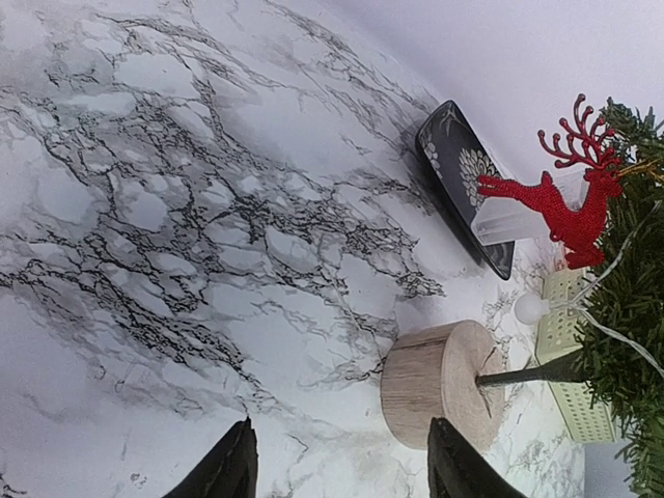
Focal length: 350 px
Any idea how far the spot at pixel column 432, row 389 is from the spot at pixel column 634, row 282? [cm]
As the crow flies, the spot at pixel column 432, row 389 to the spot at pixel column 634, row 282 is 12.9 centimetres.
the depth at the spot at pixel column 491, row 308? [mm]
From the lens, the spot at pixel column 491, row 308 is about 370 millimetres away.
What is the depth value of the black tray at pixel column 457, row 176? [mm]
From the lens, the black tray at pixel column 457, row 176 is about 398 millimetres away.
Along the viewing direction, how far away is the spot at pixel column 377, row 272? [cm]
The camera is separated from the spot at pixel column 377, row 272 by 25.9 centimetres.
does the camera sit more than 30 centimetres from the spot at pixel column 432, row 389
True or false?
False
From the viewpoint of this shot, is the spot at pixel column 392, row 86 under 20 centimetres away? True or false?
False
